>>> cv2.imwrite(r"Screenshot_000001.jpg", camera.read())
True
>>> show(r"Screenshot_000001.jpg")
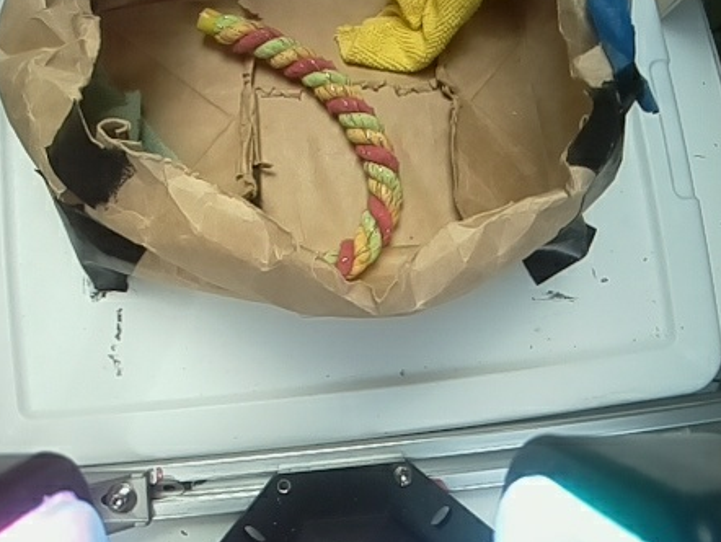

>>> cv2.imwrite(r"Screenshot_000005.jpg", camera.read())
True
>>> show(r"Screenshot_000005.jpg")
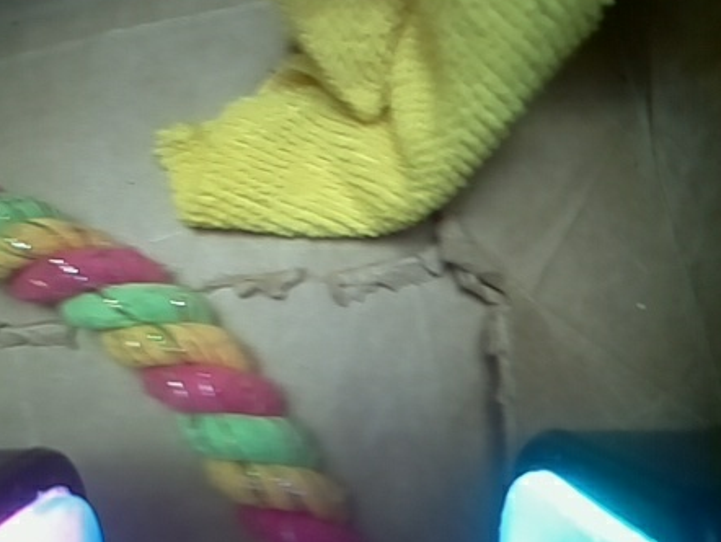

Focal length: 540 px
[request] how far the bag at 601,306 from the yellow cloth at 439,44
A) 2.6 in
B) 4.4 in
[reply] A
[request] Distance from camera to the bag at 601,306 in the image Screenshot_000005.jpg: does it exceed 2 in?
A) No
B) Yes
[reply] B
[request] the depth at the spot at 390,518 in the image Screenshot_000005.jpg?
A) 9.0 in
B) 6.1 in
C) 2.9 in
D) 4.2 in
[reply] D
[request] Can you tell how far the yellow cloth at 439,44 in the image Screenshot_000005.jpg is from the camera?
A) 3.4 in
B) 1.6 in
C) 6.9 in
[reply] A
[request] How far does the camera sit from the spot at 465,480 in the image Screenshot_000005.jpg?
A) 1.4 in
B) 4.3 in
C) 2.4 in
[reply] B
